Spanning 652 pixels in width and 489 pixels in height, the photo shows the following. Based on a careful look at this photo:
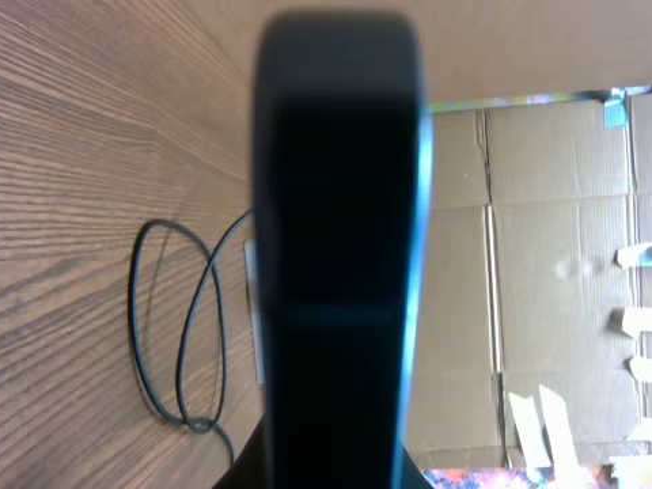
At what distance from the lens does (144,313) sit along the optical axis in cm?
33.9

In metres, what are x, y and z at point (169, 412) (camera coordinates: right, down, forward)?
(-0.129, 0.138, 0.363)

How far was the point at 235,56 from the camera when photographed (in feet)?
2.03

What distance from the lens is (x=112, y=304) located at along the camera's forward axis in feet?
0.98

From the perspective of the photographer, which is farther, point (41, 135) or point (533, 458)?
point (533, 458)

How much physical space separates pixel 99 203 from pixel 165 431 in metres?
0.19

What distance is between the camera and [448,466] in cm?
102.6

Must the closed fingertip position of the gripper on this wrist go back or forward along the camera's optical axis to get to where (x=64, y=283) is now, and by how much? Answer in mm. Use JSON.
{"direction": "forward", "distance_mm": 159}

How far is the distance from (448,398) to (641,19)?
0.81 metres

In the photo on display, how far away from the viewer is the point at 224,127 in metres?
0.57

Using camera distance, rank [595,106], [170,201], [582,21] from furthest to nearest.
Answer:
[595,106], [582,21], [170,201]

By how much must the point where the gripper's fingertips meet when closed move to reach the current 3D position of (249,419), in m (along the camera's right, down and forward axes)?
(-0.099, 0.192, 0.475)

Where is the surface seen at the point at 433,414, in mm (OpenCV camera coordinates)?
(253, 398, 1023)

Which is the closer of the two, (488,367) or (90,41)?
(90,41)

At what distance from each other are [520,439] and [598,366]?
0.793 feet

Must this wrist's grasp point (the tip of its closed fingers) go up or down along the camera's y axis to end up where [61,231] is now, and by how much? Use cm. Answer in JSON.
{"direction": "up", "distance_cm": 4.1}

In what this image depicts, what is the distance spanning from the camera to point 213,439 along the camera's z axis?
0.45m

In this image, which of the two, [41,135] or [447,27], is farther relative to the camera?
[447,27]

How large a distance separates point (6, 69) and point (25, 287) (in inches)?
4.37

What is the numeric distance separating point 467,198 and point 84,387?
0.89m

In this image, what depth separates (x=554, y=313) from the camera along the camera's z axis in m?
0.98

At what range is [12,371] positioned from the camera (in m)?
0.21

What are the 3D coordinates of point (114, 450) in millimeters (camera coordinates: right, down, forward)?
(-138, 134, 287)

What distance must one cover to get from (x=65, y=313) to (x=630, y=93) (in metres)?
1.13

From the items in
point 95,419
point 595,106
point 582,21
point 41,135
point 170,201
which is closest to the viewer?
point 41,135

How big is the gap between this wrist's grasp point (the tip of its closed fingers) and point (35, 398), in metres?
0.20

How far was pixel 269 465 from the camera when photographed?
0.193 feet
